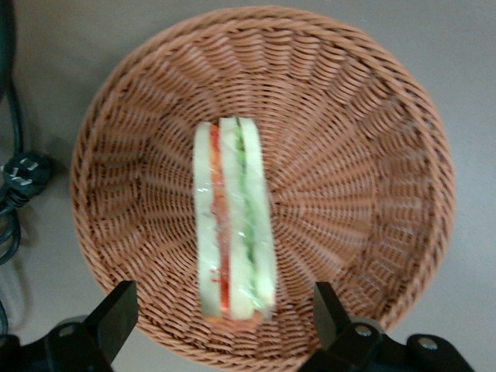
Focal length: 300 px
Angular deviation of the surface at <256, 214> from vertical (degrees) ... 42
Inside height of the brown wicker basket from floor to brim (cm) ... 4
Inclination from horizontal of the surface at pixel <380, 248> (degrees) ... 56
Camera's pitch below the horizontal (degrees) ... 77
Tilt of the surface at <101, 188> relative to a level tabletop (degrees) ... 60
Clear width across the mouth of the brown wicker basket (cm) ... 27
